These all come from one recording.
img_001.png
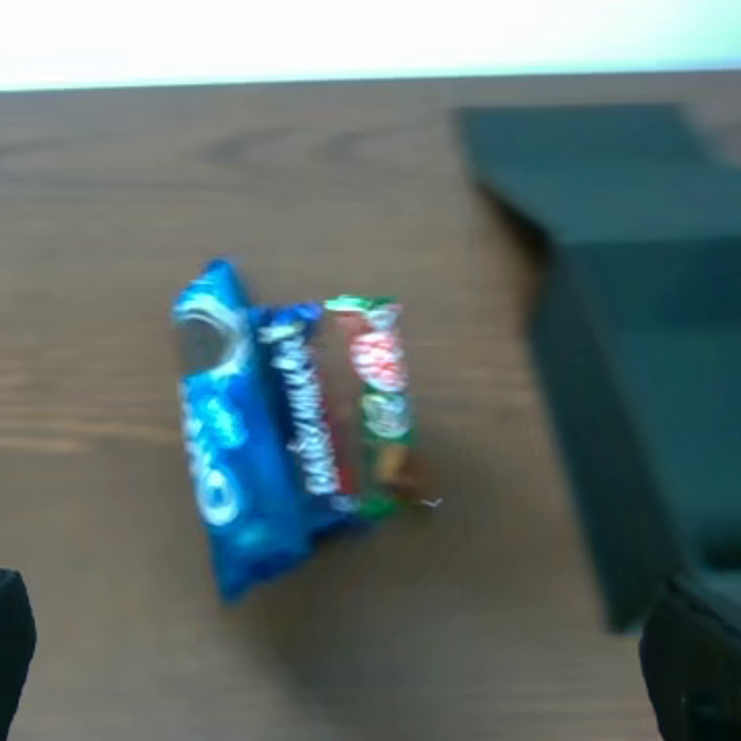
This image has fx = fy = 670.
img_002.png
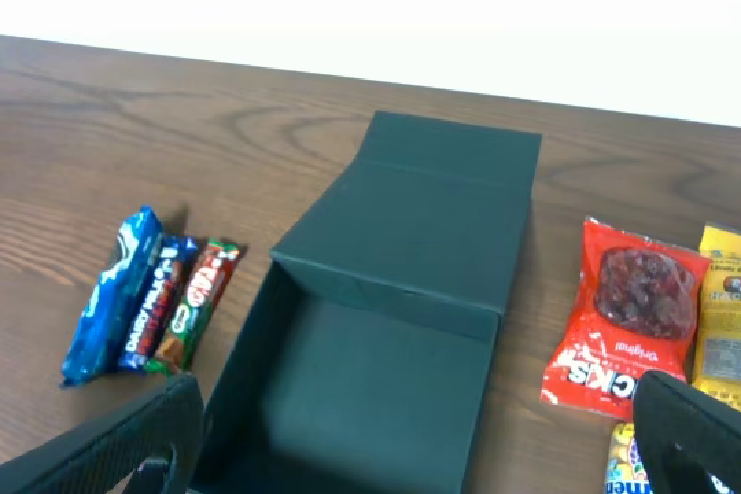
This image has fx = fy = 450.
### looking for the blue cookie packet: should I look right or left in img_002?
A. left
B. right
A.

